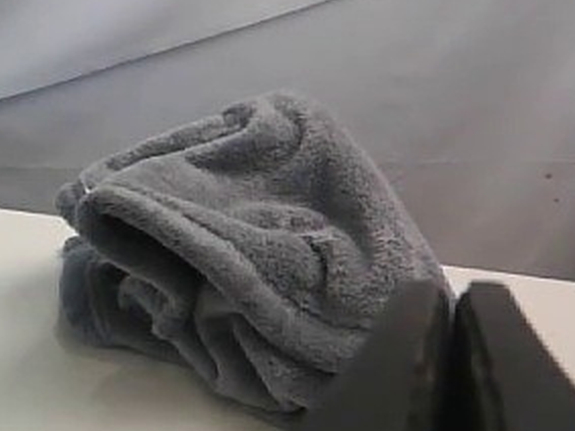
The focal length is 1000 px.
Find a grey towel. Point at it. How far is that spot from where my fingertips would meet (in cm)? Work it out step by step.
Where the fingertips would meet: pixel (449, 408), depth: about 12.0 cm
Grey towel: pixel (246, 242), depth: about 50.8 cm
Forward = object depth - fingertip depth = 50.8 - 12.0 = 38.8 cm
Right of the fingertips: about -9.8 cm
Down from the fingertips: about 2.5 cm
Straight-line distance = sqrt(forward^2 + right^2 + down^2) = sqrt(38.8^2 + (-9.8)^2 + 2.5^2) = 40.1 cm
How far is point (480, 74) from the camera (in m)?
1.253
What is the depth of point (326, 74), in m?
1.247
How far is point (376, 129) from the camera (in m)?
1.269
